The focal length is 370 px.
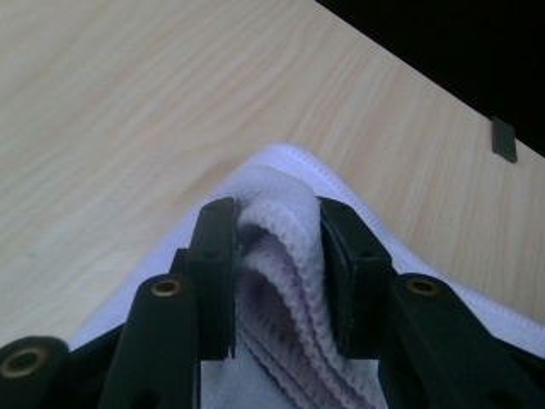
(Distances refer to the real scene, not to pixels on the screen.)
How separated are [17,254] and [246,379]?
9.9 centimetres

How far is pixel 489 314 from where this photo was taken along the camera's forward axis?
0.677ft

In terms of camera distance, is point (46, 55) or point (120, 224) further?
point (46, 55)

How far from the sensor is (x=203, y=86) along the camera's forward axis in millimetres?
220

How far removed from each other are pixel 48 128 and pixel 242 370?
139 millimetres

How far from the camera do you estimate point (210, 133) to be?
0.668ft

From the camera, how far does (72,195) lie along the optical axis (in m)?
0.155

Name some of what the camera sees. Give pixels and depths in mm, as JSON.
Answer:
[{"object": "towel", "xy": [286, 256], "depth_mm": 92}]

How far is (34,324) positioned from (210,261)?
95 millimetres

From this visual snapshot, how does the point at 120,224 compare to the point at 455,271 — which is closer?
the point at 120,224

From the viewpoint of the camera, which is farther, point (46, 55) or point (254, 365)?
point (46, 55)

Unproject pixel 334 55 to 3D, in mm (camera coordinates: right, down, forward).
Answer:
(47, -116, 291)

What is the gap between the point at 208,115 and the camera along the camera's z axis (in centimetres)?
21.0

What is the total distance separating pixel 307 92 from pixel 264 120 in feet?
0.156

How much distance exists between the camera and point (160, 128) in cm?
19.2

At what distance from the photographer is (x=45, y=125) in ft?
0.543

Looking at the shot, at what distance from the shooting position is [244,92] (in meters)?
0.231

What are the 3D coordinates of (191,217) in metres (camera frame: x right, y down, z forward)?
(-0.038, 0.006, 0.172)
